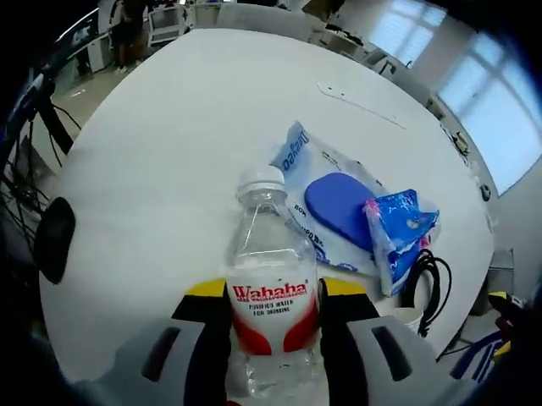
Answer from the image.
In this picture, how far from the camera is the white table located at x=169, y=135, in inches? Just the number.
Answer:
7.0
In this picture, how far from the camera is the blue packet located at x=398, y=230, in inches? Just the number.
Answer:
6.3
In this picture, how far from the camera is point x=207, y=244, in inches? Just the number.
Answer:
5.6
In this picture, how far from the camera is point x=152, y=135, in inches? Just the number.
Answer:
6.8
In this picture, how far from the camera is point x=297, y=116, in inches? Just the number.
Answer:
9.8
